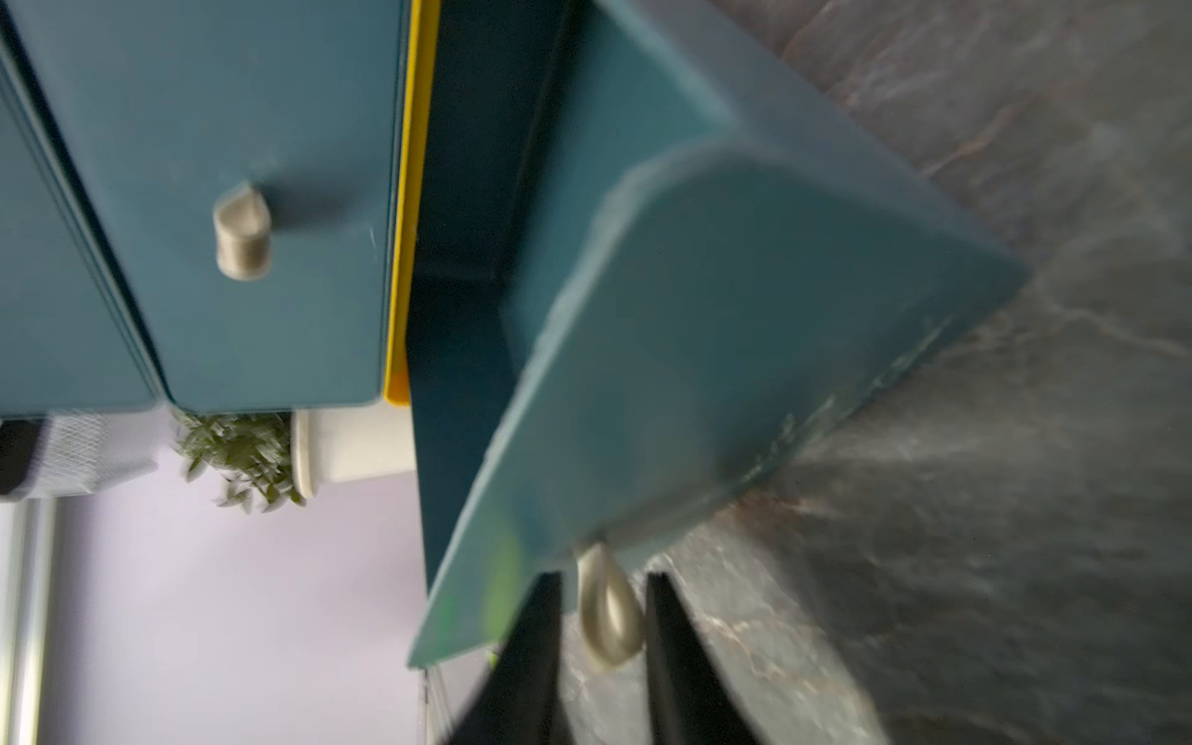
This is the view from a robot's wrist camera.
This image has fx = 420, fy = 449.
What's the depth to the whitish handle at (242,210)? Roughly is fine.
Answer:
11 centimeters
